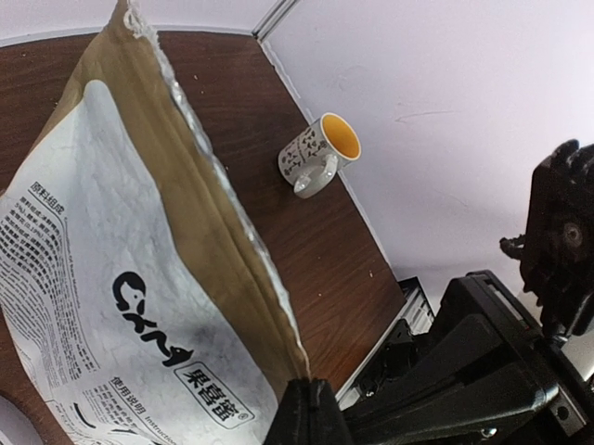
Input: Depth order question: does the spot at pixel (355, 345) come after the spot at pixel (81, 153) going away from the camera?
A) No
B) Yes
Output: B) Yes
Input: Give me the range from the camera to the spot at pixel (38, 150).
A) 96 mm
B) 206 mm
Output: A) 96 mm
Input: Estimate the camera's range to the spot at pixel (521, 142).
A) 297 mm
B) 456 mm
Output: B) 456 mm
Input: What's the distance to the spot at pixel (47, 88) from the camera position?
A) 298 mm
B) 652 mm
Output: A) 298 mm
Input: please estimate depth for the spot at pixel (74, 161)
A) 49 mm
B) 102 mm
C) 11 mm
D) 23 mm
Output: B) 102 mm
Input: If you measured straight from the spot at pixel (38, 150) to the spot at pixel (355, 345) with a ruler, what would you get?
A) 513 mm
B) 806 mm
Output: A) 513 mm
